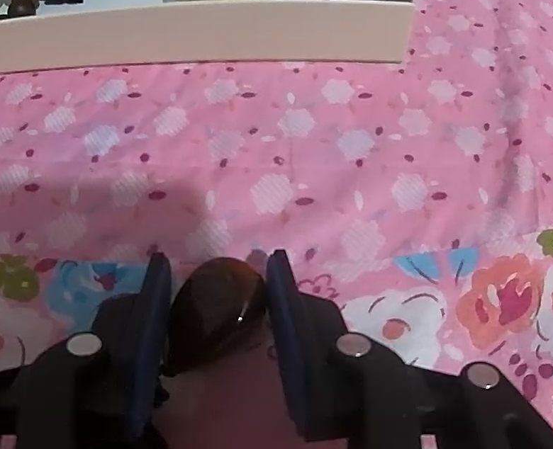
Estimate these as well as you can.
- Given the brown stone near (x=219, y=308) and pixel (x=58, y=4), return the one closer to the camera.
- The nearer one is the brown stone near (x=219, y=308).
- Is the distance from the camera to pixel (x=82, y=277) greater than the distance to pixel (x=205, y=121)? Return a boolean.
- false
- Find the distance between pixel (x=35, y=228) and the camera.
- 14.4 centimeters, roughly.
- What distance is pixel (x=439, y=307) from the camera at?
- Roughly 13.3 centimeters.
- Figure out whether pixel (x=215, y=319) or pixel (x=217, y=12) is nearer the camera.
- Looks like pixel (x=215, y=319).
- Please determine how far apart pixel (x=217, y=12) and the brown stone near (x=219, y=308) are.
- Best guess: 13.2 centimeters.
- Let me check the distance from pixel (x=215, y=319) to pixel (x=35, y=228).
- Around 8.1 centimeters.
